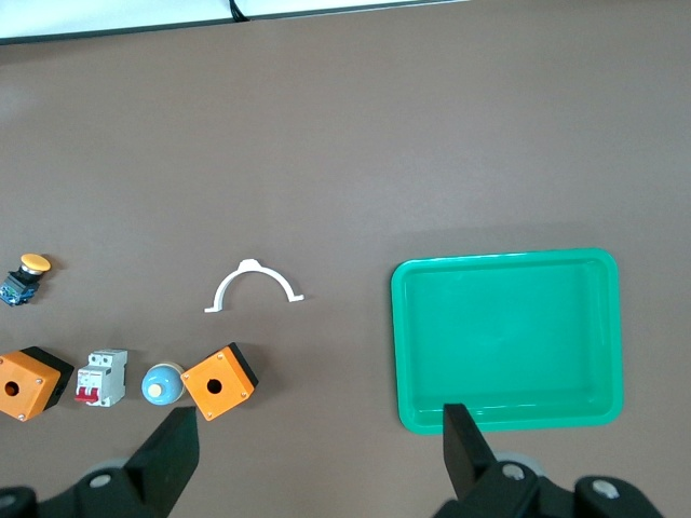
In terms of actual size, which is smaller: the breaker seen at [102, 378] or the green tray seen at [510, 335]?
the breaker
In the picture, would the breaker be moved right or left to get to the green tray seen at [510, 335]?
right
